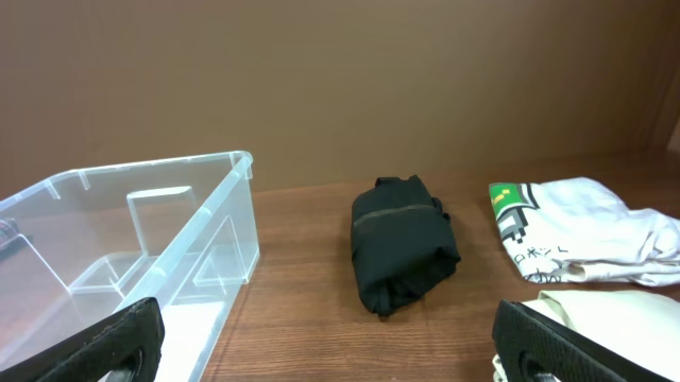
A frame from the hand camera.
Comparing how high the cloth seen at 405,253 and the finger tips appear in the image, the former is higher.
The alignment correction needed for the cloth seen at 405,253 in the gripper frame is 6.2 cm right and 11.6 cm down.
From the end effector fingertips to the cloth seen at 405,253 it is 23.6 cm.
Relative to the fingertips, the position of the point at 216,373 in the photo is lower.
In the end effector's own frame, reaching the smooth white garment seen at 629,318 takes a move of 19.2 cm right, 10.0 cm down and 9.9 cm forward.
